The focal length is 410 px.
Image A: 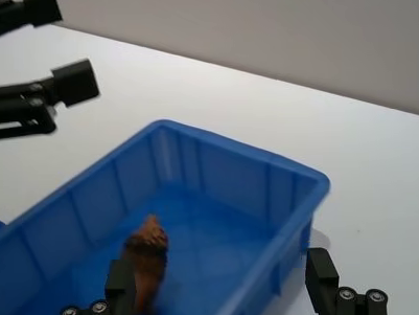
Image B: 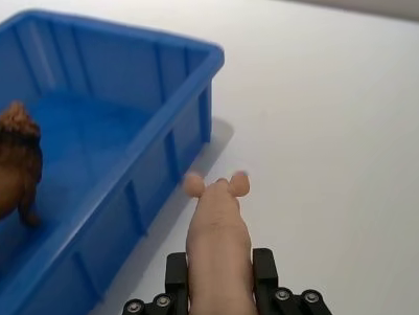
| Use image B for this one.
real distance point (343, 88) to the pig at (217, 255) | 0.26 meters. |
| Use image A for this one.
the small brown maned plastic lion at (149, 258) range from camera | 0.29 meters. |
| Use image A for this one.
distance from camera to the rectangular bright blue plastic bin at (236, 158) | 0.36 meters. |
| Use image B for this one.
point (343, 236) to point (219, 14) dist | 0.32 meters. |
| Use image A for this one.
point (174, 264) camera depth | 0.35 meters. |
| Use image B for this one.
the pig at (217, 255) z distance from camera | 0.16 meters. |
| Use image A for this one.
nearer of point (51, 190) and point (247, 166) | Point (247, 166). |
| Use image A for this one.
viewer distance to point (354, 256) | 0.34 meters. |
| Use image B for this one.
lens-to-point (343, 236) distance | 0.26 meters. |
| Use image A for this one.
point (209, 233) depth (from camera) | 0.37 meters. |
